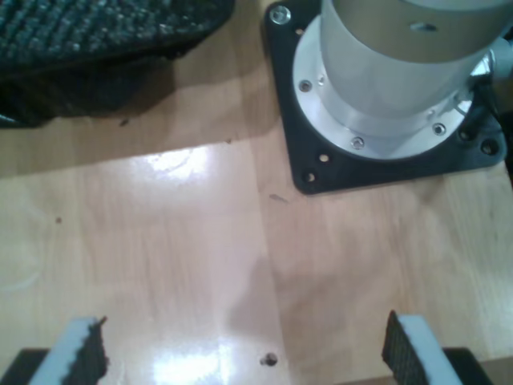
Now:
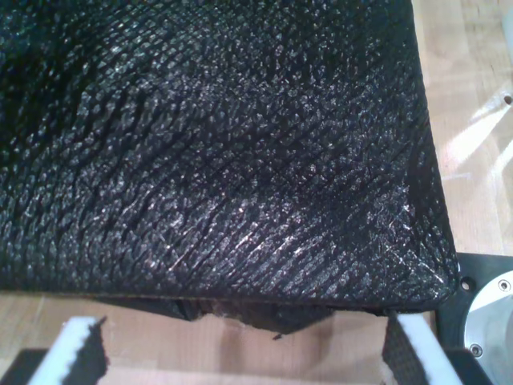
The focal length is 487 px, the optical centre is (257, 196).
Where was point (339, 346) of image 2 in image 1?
[184, 117]
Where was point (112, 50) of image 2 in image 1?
out of view
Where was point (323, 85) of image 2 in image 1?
out of view
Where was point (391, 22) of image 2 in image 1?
out of view
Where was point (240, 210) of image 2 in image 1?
out of view
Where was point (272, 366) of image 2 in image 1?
[123, 149]
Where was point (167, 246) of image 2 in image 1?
out of view
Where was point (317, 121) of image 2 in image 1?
out of view
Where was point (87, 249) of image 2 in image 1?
out of view
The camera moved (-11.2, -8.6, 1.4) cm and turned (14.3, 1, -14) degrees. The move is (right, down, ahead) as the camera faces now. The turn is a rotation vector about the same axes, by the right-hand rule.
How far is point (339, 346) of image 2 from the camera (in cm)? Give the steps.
In image 1: (184, 117)
Lens distortion: small
Corrected for the turn = (184, 117) rotated by (-14.3, -1, 14) degrees = (183, 222)
Parallax in x = 183 − 339 = -156 px
Pixels from centre = 183 − 257 = -74 px
Depth = (focal length × move right − pixels from centre × move ahead) ÷ parallax = (487 × (-11.2) − (-74) × 1.4) ÷ (-156) = (-5454.4 − (-103.6)) ÷ (-156) = -5350.8 ÷ (-156) = 34.3 cm
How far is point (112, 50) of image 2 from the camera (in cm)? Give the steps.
In image 1: out of view, so can't triangulate
Depth ≈ 33.6 cm
